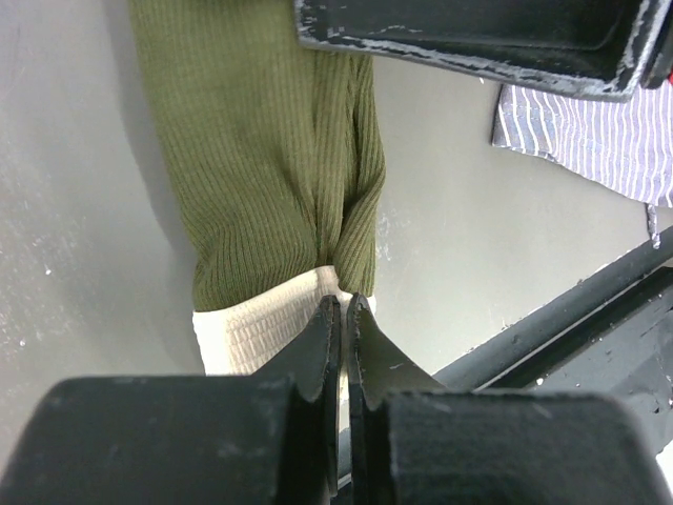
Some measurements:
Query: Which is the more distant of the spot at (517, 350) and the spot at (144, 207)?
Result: The spot at (517, 350)
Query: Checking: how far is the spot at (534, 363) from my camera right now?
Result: ~23.4 centimetres
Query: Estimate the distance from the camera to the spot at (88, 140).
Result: ~12.4 centimetres
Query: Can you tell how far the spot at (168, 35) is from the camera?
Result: ~12.4 centimetres
